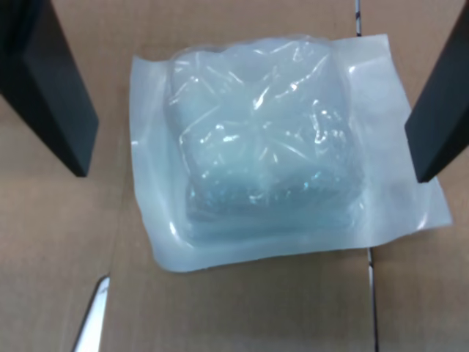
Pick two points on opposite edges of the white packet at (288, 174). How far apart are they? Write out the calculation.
Physical size ≈ 6.3 cm
Edges: (270, 39), (299, 252)
Size in the image = √((299 - 270)² + (252 - 39)²) = 215 px
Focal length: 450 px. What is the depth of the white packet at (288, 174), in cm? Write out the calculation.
Depth = focal length × physical size / size in the image = 450 × 6.3 / 215 = 13.2 cm
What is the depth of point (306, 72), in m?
0.13
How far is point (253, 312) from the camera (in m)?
0.13
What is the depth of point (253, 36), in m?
0.16
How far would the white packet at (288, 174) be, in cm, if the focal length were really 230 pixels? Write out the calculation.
Depth = focal length × physical size / size in the image = 230 × 6.3 / 215 = 6.7 cm
